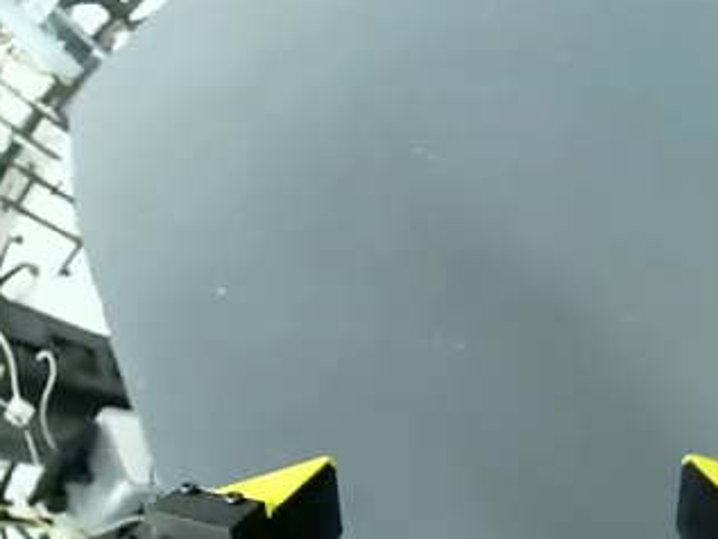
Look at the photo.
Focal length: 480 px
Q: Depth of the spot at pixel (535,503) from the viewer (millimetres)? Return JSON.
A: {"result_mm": 246}
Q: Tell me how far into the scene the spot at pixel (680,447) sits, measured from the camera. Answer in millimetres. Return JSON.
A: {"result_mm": 220}
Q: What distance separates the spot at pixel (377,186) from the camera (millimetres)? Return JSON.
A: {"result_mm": 371}
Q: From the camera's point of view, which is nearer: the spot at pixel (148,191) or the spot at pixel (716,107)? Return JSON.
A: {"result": "spot at pixel (716,107)"}
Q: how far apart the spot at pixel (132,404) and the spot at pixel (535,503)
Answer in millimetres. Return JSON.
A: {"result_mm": 361}
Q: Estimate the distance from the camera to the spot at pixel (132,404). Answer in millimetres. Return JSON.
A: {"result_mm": 411}
